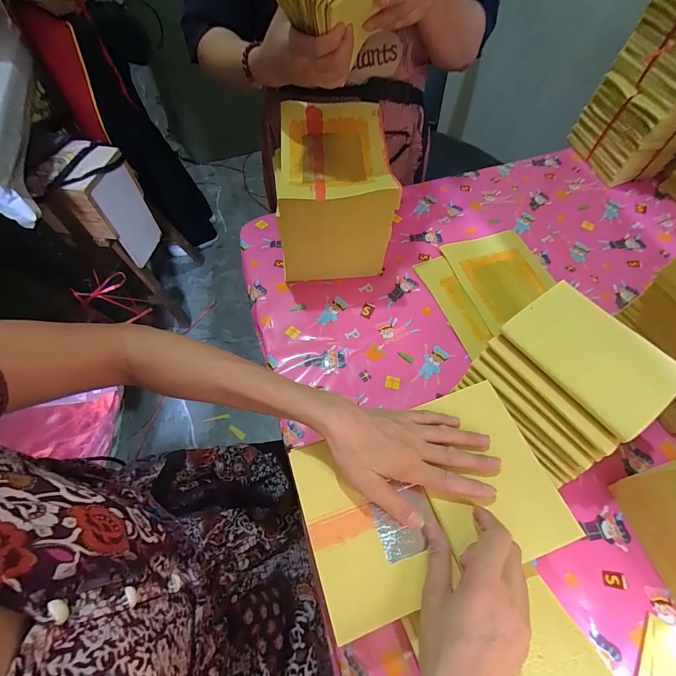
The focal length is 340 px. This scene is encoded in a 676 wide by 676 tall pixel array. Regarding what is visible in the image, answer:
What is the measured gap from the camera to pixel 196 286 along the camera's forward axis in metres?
1.50

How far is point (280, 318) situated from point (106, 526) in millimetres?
359

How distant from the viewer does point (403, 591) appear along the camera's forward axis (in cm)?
29.7

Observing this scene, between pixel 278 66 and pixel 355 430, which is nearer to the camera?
pixel 355 430

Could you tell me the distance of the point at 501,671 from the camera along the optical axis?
233 mm

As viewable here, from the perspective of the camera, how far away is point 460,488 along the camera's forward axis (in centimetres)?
31.6

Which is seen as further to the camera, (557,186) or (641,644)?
(557,186)

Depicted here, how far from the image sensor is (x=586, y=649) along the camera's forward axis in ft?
0.92

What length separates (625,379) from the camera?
14.20 inches

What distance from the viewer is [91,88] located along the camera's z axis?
3.615 feet

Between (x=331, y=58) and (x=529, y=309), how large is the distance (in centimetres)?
39.1

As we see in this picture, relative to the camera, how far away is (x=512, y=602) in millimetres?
252

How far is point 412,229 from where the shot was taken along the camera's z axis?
0.64m

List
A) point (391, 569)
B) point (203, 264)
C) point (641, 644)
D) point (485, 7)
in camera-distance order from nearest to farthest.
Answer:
point (391, 569) < point (641, 644) < point (485, 7) < point (203, 264)

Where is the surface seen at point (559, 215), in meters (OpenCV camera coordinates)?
(0.425, -0.234, 0.652)

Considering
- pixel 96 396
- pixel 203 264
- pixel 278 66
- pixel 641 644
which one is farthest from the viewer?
pixel 203 264

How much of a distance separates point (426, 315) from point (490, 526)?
32.9 cm

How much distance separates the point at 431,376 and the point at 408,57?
20.41 inches

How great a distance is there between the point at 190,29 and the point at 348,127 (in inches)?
15.58

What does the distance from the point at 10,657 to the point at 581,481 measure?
21.18 inches

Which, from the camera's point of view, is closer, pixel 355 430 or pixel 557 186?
pixel 355 430

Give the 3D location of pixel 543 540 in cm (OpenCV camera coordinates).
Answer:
(18.7, 18.4, 31.0)

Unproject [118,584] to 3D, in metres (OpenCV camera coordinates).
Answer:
(-0.142, 0.159, 0.220)
